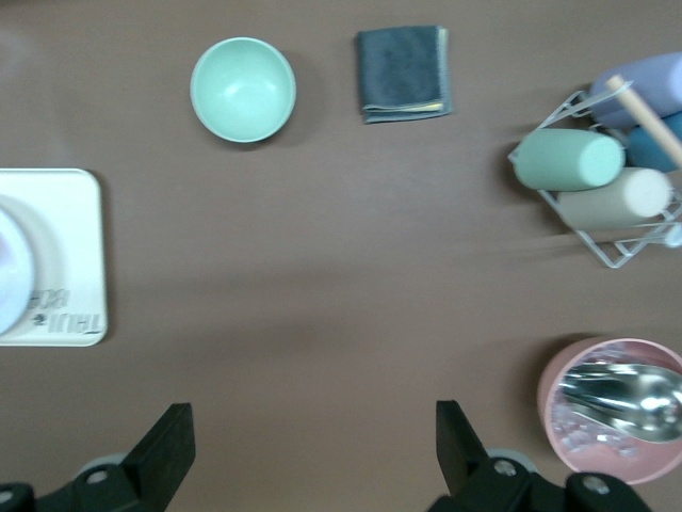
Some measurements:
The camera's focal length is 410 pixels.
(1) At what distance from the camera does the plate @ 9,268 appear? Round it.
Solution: 62 centimeters
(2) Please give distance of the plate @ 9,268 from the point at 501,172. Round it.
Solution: 75 centimeters
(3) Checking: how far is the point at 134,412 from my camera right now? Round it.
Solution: 64 centimeters
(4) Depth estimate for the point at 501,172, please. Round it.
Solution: 59 centimeters
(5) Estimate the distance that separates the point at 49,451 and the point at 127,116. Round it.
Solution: 54 centimeters
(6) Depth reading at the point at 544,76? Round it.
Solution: 58 centimeters
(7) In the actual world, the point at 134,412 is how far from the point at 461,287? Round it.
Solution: 54 centimeters
